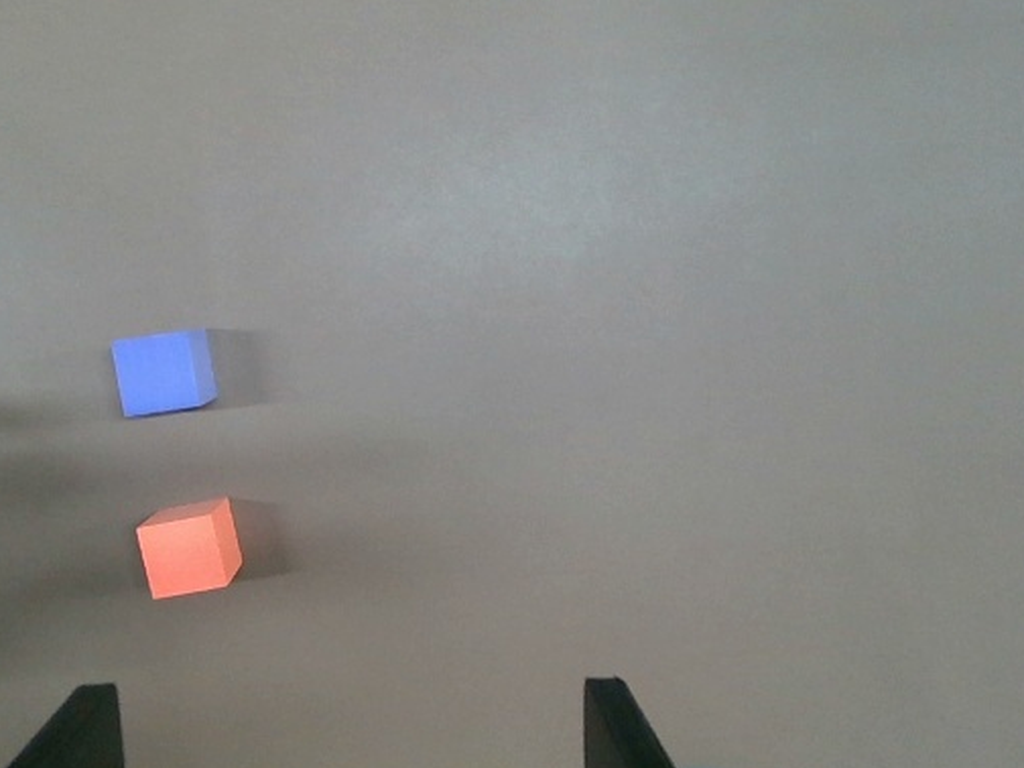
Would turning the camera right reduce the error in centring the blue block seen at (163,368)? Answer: no
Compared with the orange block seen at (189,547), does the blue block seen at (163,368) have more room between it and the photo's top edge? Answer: no
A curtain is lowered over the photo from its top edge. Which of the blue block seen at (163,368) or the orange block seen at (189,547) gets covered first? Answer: the blue block
